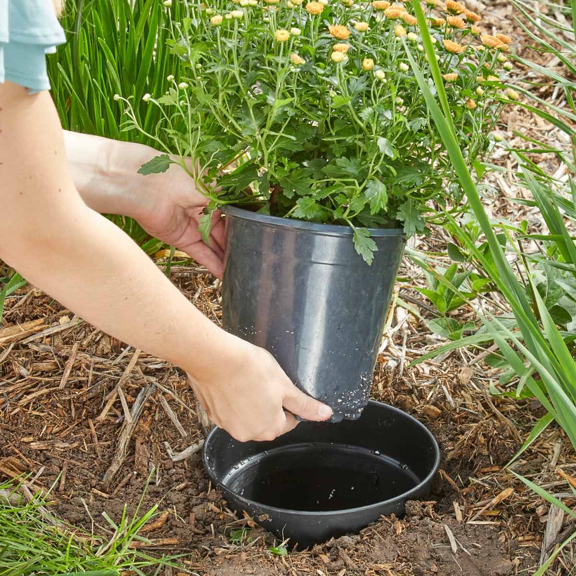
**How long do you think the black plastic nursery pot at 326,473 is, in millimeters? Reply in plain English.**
The span of the black plastic nursery pot at 326,473 along its longest direction is 262mm.

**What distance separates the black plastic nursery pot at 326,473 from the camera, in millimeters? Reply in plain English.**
The black plastic nursery pot at 326,473 is at a depth of 1280mm.

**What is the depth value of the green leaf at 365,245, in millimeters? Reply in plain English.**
The green leaf at 365,245 is at a depth of 987mm.

